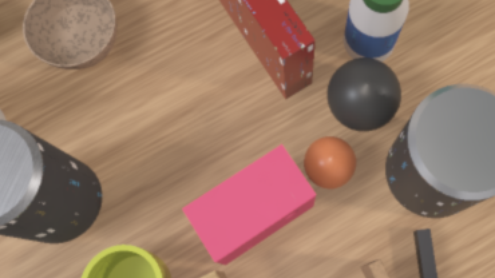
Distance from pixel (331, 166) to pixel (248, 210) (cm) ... 7.0
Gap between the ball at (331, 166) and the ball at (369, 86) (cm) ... 1.0
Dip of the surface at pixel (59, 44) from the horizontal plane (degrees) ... 0
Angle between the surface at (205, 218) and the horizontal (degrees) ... 0
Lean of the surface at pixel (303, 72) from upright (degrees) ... 0
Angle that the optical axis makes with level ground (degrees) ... 76
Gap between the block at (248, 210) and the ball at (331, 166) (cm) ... 0.7
